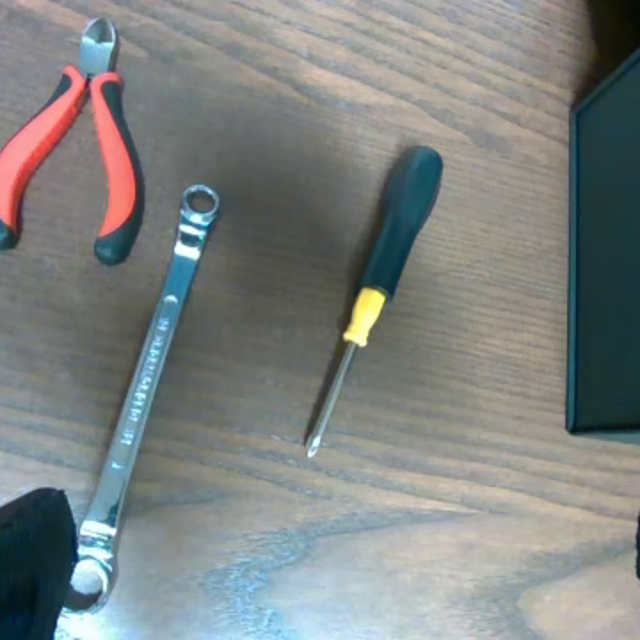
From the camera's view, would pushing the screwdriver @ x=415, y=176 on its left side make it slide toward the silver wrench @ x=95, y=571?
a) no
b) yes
a

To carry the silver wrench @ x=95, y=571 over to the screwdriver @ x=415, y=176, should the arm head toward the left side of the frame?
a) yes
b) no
b

